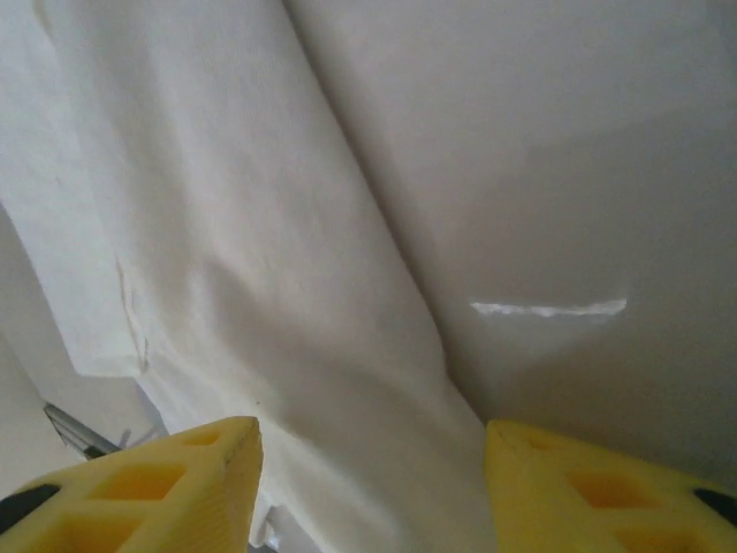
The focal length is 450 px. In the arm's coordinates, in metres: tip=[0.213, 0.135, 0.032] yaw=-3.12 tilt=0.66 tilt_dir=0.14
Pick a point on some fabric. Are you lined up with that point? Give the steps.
Fabric: pixel (274, 305)
Spot straight below the gripper: (406, 402)
Offset right in the picture ≈ -0.039 m
Offset up in the picture ≈ 0.012 m
Picture right, in the arm's axes = (cos(yaw), sin(yaw)) = (cos(-3.12), sin(-3.12)) = (-1.000, -0.022)
Picture up, in the arm's axes = (-sin(yaw), cos(yaw)) = (0.022, -1.000)
Move = offset right * picture right + offset up * picture up = -0.039 * (-1.000, -0.022) + 0.012 * (0.022, -1.000) = (0.039, -0.011) m
New position = tip + move = (0.213, 0.135) + (0.039, -0.011) = (0.252, 0.124) m
Distance to move = sqrt(0.039^2 + (-0.011)^2) = 0.041 m
Lined up (within 0.02 m)? 0.041 >= 0.02, so no
